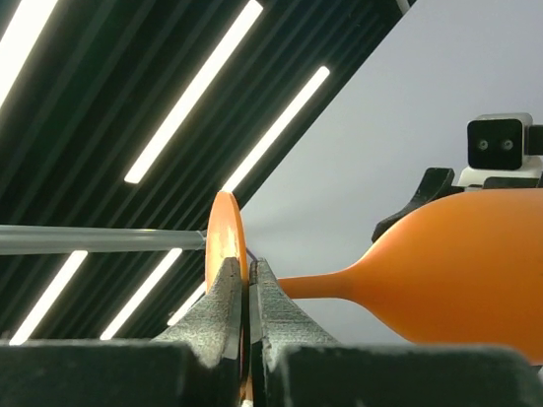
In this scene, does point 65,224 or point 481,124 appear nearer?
point 481,124

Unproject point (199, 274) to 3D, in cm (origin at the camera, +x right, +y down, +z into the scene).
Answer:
(-63.3, 62.2, 369.2)

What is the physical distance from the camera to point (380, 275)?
163mm

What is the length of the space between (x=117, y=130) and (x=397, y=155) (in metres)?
1.573

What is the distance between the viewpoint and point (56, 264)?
7.903 ft

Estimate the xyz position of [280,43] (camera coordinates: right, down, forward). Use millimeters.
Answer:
(45, -867, 2346)

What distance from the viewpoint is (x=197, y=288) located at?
3822 mm

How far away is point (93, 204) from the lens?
225.3 cm

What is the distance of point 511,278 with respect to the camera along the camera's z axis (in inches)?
6.06

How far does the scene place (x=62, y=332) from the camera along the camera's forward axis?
2.905 meters

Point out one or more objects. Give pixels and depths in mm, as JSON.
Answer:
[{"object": "bowl", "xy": [517, 265], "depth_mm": 155}]

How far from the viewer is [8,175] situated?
1811mm

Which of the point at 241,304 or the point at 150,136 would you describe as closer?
the point at 241,304

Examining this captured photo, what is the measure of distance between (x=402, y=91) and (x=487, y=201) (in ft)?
2.323

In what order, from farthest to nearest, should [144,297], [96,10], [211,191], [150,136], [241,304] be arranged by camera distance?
1. [144,297]
2. [211,191]
3. [150,136]
4. [96,10]
5. [241,304]

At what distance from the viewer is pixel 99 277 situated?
276.6 centimetres

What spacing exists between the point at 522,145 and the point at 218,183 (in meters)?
2.590

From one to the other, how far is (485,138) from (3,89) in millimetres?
1659
